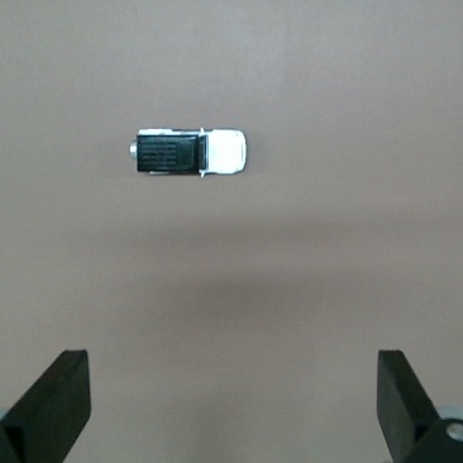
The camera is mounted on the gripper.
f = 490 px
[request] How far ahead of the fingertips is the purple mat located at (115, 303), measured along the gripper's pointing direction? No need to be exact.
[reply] purple mat not visible
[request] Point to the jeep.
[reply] (190, 151)
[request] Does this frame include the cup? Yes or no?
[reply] no
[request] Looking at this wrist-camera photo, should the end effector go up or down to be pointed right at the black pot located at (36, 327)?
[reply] not in frame
